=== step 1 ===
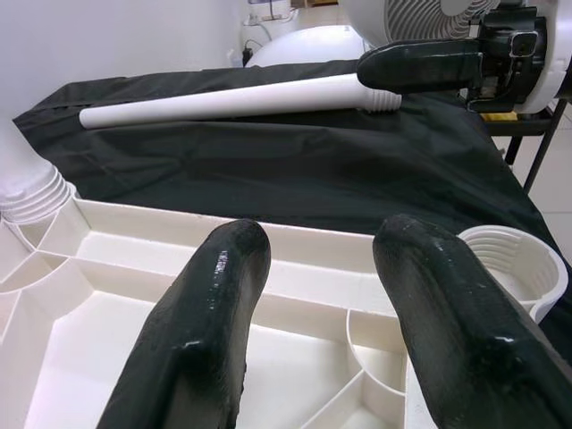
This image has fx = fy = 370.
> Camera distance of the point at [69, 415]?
The point at [69, 415] is at a depth of 18.4 cm.
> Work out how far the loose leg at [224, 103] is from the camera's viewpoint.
The loose leg at [224, 103] appears at a camera distance of 41.0 cm.
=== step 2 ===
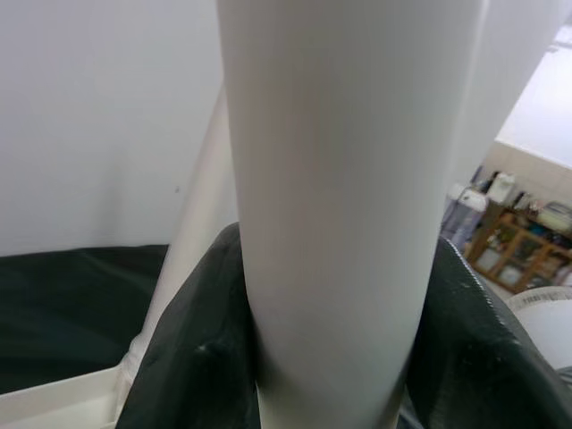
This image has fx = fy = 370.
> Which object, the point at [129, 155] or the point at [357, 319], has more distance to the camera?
For the point at [129, 155] versus the point at [357, 319], the deeper object is the point at [129, 155].
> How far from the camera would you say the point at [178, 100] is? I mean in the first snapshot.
The photo places the point at [178, 100] at a depth of 42.0 cm.
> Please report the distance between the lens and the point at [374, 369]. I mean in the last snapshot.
The scene depth at the point at [374, 369] is 6.0 cm.
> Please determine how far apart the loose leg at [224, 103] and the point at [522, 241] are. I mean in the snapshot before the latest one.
Measured in 3D, the distance from the loose leg at [224, 103] to the point at [522, 241] is 32.3 cm.
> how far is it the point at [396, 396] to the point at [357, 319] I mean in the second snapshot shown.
Straight-line distance, the point at [396, 396] to the point at [357, 319]: 2.3 cm.
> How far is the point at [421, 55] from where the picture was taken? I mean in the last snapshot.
The scene depth at the point at [421, 55] is 5.1 cm.
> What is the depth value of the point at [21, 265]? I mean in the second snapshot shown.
The distance between the lens and the point at [21, 265] is 43.2 cm.
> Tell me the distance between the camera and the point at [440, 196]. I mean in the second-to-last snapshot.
Along the camera's viewing axis, the point at [440, 196] is 27.8 cm out.
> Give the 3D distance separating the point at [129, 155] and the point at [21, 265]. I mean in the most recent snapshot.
The real-world distance between the point at [129, 155] and the point at [21, 265] is approximately 18.3 cm.
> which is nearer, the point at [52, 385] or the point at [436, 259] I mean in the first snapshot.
Measured from the camera, the closer of the point at [52, 385] and the point at [436, 259] is the point at [436, 259].
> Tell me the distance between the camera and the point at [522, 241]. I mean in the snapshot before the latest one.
The distance from the camera to the point at [522, 241] is 20.5 cm.
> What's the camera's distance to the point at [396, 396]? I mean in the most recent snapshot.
Measured from the camera, the point at [396, 396] is 6.6 cm away.
